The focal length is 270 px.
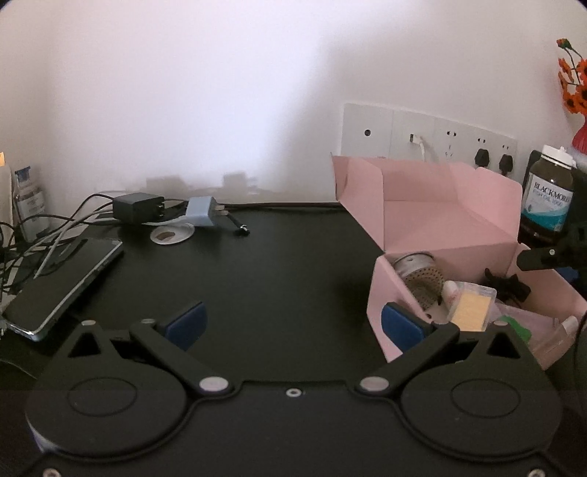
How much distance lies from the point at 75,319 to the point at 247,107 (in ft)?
1.130

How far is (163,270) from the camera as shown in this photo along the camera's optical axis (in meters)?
0.252

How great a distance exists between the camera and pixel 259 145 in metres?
0.391

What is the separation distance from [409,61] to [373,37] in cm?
7.3

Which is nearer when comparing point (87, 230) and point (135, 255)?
point (135, 255)

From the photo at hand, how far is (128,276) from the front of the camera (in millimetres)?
238

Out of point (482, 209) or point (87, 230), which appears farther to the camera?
point (87, 230)

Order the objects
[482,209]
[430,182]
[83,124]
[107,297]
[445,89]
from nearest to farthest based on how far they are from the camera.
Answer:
1. [107,297]
2. [482,209]
3. [430,182]
4. [83,124]
5. [445,89]

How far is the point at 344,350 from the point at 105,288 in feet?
0.737

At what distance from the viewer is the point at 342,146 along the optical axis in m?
0.404

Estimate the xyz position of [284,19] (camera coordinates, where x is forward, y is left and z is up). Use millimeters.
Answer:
(305, 15, 320)

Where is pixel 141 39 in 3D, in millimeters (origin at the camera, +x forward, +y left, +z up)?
(280, 231, 302)

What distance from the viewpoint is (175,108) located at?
0.345 meters

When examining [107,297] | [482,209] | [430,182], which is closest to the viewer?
[107,297]

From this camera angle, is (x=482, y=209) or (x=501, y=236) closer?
(x=501, y=236)

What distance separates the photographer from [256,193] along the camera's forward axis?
42.3cm

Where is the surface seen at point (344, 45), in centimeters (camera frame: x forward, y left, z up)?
(33.2, -7.5, 29.2)

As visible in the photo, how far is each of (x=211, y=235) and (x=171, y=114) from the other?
0.202 metres

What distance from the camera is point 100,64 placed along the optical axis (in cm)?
28.2

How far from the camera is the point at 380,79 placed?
362mm

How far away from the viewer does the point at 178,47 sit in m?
0.301

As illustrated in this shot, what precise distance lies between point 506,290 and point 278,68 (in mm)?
399

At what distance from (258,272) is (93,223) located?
0.280 m
